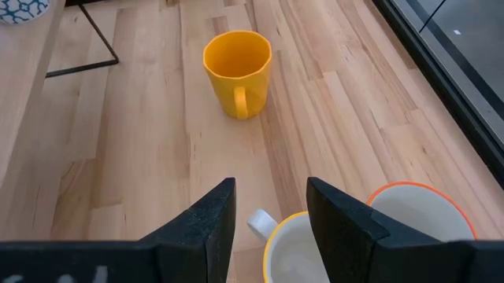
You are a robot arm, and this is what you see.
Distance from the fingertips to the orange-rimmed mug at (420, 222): 20.4 centimeters.
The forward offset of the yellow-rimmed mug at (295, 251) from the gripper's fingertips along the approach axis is 13.5 centimeters.
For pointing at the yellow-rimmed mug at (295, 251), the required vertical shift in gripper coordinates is down.
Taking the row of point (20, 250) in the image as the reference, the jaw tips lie above it.
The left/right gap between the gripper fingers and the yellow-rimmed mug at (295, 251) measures 4.2 centimeters right.
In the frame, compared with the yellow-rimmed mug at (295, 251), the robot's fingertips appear higher.
